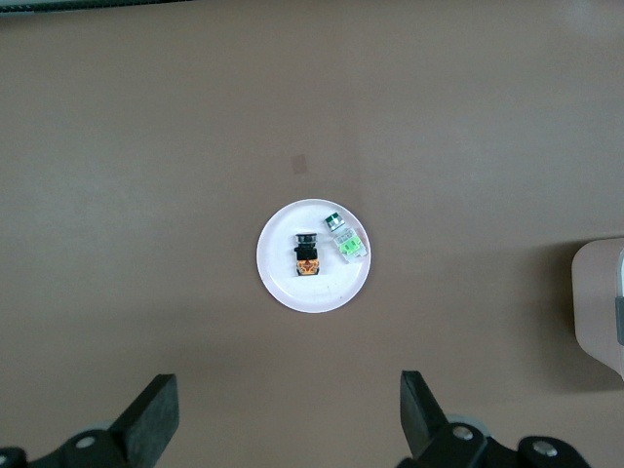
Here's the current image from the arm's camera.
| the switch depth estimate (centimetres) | 60 |
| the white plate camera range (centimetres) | 63 |
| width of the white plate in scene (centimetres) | 19 |
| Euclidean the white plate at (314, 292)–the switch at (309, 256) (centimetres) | 7 |
